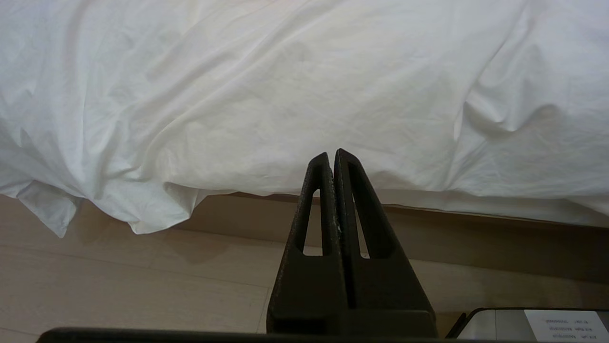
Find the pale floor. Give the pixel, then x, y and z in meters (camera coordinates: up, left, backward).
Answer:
[119, 280], at (-0.289, 0.515, -0.852)

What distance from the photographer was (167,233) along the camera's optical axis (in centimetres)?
92.9

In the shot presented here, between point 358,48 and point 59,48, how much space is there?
0.416 metres

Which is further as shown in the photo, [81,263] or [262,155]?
[81,263]

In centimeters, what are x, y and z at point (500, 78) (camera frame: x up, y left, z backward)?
(11.2, -22.3, -35.6)

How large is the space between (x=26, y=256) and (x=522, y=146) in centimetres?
126.2

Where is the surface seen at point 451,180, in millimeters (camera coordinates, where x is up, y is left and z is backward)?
(-6, -188, -402)

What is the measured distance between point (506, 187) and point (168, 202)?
0.491 metres

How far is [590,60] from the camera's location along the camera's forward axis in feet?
1.072

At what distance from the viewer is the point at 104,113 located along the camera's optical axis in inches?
16.97

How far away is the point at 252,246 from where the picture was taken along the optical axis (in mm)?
882

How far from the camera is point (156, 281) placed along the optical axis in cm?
84.1

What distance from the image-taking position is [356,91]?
1.124ft

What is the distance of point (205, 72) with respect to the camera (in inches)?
15.18

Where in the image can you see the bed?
(427, 209)

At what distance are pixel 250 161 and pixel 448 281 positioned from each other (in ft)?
2.088

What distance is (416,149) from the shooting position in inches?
14.00

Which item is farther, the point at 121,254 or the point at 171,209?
the point at 121,254
